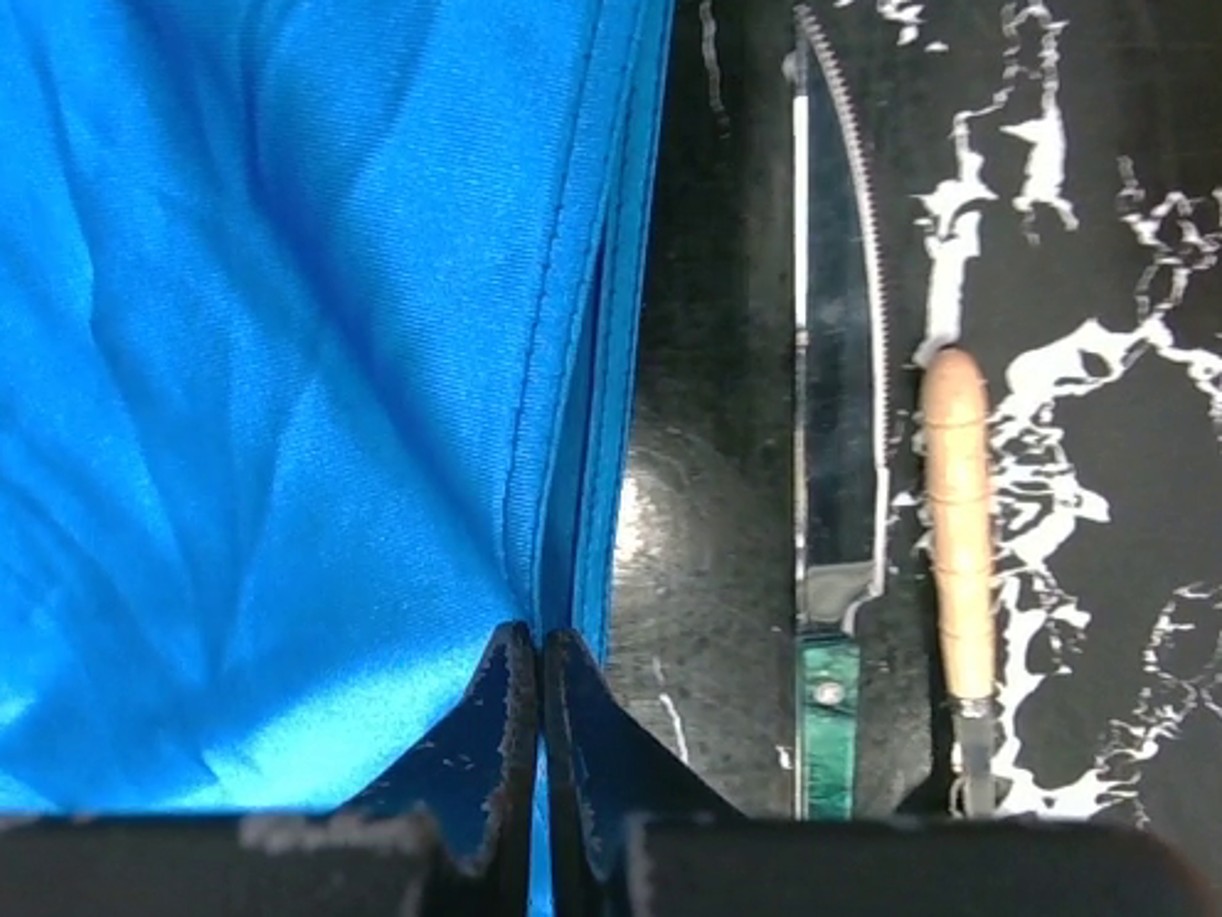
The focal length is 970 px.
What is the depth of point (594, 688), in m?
0.114
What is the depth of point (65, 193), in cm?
17.2
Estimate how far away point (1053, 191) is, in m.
0.171
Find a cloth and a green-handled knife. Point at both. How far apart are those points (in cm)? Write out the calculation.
Cloth: at (200, 250), depth ≈ 17.4 cm
Green-handled knife: at (841, 314), depth ≈ 18.0 cm
Offset across the image ≈ 11.8 cm
Depth offset = 18.0 − 17.4 = 0.6 cm
Straight-line distance = √(offset across the image² + depth offset²) = √(11.8² + 0.6²) = 11.8 cm
